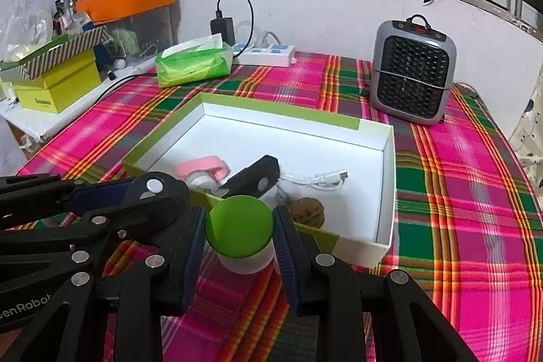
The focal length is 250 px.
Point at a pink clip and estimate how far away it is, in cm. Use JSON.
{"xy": [214, 165], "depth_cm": 23.1}
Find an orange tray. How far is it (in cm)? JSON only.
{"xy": [127, 1], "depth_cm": 47.8}
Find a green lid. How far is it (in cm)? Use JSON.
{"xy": [241, 222], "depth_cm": 11.4}
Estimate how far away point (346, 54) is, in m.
0.522
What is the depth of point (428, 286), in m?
0.129
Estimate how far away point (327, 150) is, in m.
0.262
